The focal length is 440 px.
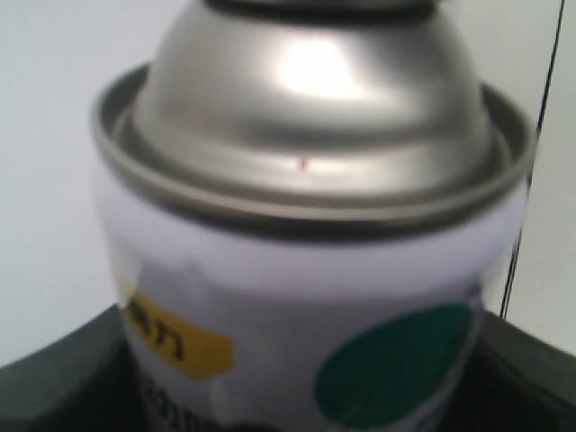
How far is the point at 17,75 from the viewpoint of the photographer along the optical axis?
152mm

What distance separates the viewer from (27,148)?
0.157m

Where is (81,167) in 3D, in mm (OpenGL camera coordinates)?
(-73, 10, -159)

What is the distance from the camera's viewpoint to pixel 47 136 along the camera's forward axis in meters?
0.157

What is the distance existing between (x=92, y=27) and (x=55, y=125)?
3.6cm

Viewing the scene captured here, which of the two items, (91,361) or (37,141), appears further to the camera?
(37,141)

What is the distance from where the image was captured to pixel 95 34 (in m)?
0.151

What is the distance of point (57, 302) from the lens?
0.169 meters

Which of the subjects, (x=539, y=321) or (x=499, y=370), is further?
(x=539, y=321)

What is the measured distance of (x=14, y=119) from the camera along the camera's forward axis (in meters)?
0.155

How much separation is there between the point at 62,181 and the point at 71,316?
0.052m

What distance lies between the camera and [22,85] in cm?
15.3

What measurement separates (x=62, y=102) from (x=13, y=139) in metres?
0.022

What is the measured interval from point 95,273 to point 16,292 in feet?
0.100

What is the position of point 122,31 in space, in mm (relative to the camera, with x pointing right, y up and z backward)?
(-55, 56, -151)

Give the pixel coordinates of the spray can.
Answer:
[315, 226]

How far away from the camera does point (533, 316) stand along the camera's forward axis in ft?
0.587

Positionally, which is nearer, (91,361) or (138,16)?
(91,361)
